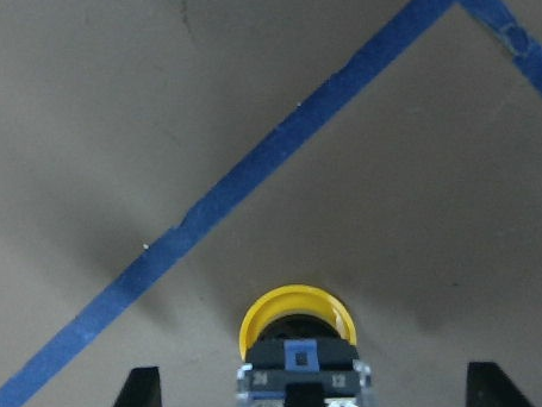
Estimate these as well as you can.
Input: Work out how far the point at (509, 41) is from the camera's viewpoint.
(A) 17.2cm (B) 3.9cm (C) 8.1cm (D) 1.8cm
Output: A
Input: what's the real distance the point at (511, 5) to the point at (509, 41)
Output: 1.1cm
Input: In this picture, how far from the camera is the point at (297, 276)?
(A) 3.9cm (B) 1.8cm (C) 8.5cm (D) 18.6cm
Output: D
